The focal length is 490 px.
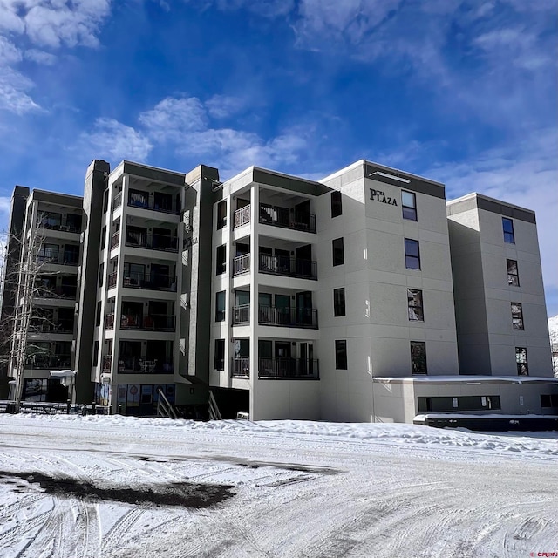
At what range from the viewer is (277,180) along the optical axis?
88.1 ft

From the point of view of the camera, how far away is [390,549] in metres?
6.89

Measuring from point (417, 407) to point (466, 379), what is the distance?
114 inches

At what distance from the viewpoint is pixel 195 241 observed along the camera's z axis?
96.2 ft

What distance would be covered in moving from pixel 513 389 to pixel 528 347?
7.42 m

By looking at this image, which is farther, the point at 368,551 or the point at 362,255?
the point at 362,255

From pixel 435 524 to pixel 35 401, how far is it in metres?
34.7

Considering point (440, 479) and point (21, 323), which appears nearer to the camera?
point (440, 479)

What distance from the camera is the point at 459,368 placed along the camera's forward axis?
95.3ft

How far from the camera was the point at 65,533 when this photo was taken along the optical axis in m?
7.24

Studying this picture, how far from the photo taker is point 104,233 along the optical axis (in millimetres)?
34812

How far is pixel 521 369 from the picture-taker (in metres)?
29.9

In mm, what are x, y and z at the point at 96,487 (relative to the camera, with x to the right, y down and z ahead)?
(-3620, 4138, 9727)

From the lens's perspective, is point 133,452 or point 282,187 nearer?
point 133,452

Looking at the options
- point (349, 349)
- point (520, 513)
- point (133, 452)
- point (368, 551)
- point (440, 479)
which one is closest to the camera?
point (368, 551)

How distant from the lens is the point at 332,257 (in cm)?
2681

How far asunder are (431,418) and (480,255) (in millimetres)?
13021

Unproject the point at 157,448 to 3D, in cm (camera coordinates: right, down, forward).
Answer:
(-351, 489, 1415)

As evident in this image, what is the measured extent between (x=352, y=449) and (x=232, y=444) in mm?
3645

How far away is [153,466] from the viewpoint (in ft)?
38.3

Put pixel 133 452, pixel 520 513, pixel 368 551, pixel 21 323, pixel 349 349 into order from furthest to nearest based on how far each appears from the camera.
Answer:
1. pixel 21 323
2. pixel 349 349
3. pixel 133 452
4. pixel 520 513
5. pixel 368 551

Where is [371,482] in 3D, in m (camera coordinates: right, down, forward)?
(2.01, 4.40, 10.60)

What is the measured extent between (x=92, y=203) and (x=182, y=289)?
34.0 ft
